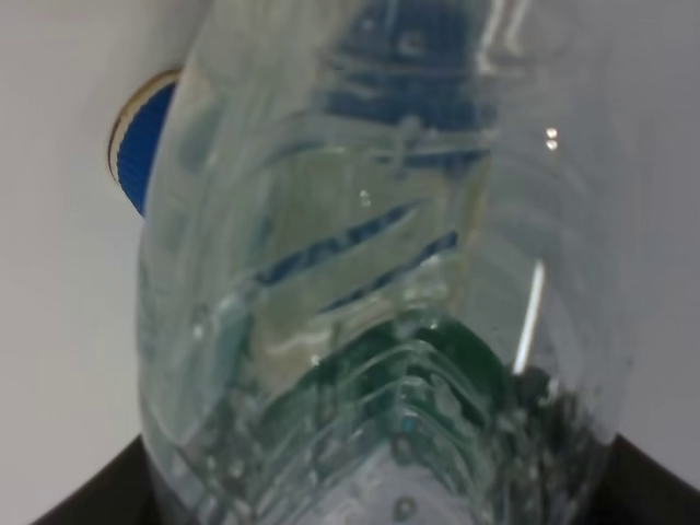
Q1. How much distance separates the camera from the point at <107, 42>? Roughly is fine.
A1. It's about 21 cm away.

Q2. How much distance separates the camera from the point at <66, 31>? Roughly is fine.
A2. It's about 20 cm away.

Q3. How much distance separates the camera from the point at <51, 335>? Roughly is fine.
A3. It's about 27 cm away.

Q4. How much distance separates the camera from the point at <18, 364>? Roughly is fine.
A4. It's about 27 cm away.

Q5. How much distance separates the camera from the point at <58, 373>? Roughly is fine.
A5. It's about 29 cm away.

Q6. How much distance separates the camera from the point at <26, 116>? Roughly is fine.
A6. It's about 20 cm away.

